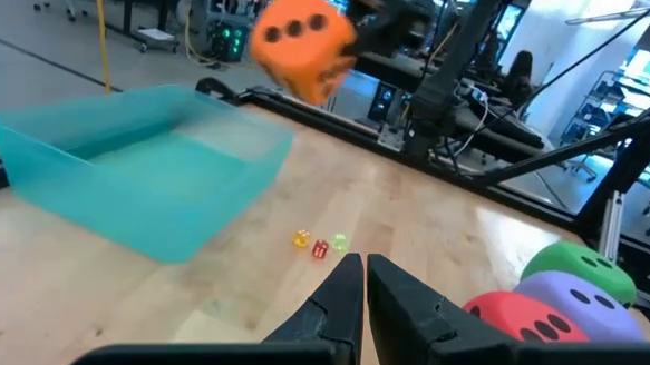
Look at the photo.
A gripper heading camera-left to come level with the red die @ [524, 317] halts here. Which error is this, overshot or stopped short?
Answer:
overshot
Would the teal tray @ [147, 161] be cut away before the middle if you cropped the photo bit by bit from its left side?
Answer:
yes
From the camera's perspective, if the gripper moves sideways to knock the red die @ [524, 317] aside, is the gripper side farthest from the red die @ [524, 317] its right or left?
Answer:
left
